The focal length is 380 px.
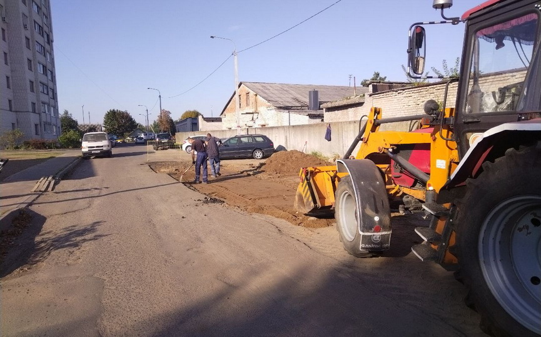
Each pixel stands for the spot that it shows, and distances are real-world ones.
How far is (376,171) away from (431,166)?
0.73 meters

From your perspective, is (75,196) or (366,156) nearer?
(366,156)

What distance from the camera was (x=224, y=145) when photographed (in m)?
23.6

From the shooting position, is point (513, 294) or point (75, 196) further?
point (75, 196)

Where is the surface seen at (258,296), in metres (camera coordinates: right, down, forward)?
(-0.13, 1.43, 4.26)

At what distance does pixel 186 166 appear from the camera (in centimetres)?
2000

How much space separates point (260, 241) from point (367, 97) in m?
16.9

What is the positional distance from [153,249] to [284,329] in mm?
3250

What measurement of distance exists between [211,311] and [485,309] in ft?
8.19

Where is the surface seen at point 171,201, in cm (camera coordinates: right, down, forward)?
(-265, 87, 1017)

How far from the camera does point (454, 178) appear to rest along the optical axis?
360cm

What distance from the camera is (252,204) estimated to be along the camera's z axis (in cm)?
944

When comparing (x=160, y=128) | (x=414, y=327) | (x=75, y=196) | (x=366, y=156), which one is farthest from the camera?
(x=160, y=128)

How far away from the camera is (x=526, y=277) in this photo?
2.90 meters

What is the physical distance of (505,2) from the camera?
3359mm

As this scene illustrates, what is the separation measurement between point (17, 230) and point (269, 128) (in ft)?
71.6

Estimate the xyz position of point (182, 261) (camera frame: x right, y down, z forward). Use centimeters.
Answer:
(-127, 134, 551)

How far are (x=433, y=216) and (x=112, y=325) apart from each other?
3395 millimetres

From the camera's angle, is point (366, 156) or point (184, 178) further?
point (184, 178)

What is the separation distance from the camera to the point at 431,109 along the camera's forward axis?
4477 mm

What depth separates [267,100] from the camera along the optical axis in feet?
127

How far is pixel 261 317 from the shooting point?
3.76 metres

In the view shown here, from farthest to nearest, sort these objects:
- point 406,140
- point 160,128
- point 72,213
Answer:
point 160,128 → point 72,213 → point 406,140
